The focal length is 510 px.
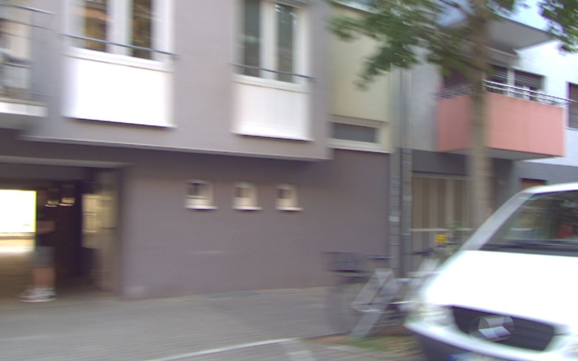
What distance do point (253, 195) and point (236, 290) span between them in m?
1.64

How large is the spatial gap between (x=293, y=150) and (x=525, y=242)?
5083 mm

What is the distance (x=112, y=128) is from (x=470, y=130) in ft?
16.1

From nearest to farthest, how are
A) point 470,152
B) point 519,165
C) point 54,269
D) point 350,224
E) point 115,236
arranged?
1. point 470,152
2. point 115,236
3. point 350,224
4. point 54,269
5. point 519,165

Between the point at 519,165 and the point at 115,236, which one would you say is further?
the point at 519,165

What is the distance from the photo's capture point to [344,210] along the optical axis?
10258mm

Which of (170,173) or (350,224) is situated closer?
(170,173)

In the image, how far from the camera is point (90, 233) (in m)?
9.81

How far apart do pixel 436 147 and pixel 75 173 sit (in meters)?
8.26

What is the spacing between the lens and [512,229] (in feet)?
15.4

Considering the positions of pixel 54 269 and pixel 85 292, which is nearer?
pixel 85 292

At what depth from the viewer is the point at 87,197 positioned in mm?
10043

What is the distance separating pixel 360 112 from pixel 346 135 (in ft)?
1.77

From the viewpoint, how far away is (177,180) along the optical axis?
822 cm

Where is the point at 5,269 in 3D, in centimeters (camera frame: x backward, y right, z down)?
(-1090, -639, 191)

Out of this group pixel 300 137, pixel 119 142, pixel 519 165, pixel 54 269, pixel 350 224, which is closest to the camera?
pixel 119 142

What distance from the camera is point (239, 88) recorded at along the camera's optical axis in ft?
27.9

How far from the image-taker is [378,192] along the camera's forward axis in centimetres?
1076

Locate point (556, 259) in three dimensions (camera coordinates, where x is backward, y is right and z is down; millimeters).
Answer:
(-3896, 1979, 574)

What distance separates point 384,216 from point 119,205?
5.54 m

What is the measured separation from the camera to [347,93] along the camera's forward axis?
34.1 ft

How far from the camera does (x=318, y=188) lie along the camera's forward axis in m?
9.85

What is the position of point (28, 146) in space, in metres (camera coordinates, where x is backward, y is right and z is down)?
(-6.94, -3.69, -0.46)
